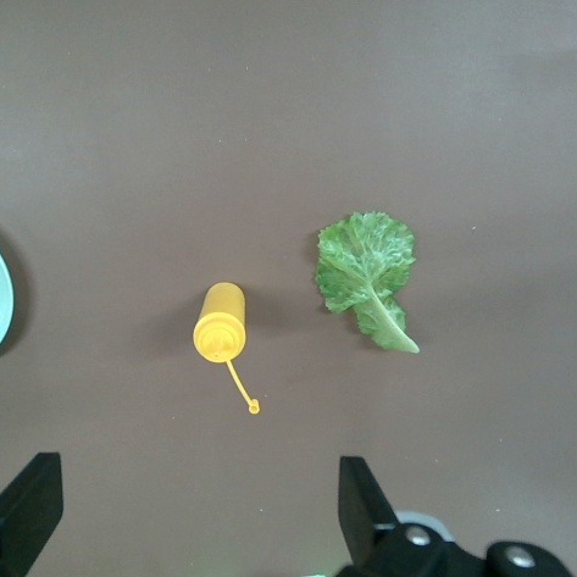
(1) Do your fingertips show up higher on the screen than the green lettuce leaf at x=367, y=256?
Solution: No
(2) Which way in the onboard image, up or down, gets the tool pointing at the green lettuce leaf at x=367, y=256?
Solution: Up
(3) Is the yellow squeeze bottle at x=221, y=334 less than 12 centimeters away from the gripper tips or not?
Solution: No
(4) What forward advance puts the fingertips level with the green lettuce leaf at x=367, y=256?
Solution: ~37.2 centimeters
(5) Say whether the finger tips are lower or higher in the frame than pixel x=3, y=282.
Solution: Lower
